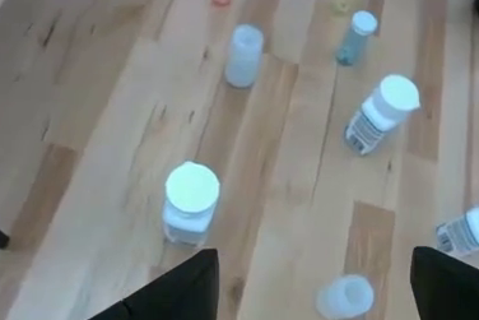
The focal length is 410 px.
Is the measured width of the white bottle near <394, 100> above 2 cm? (yes/no) yes
In the wrist camera image, does the cap near <193, 184> need to be moved right or left to be at the white bottle near <394, 100>? right
With respect to the cap near <193, 184>, is the labelled bottle near <363, 23> on the right or the left as seen in the photo? right
Is the cap near <193, 184> narrow enough for the fingers, given they open to 2 cm? (yes/no) no
On the screen, to get to the labelled bottle near <363, 23>, which vertical direction does the cap near <193, 184> need to take? up
To bring the cap near <193, 184> over to the white bottle near <394, 100>, does the robot need to move it down or up in the image? up
